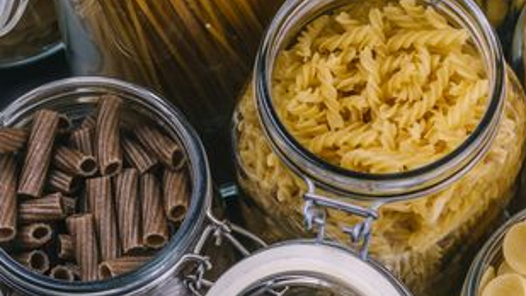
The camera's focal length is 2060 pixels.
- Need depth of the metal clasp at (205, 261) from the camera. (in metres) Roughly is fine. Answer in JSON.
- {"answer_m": 0.82}
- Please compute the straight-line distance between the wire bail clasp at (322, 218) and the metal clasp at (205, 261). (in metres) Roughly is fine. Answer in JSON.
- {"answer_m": 0.05}
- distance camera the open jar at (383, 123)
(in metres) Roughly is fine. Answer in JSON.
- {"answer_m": 0.82}
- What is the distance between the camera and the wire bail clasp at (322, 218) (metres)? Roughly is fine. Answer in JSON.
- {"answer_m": 0.81}
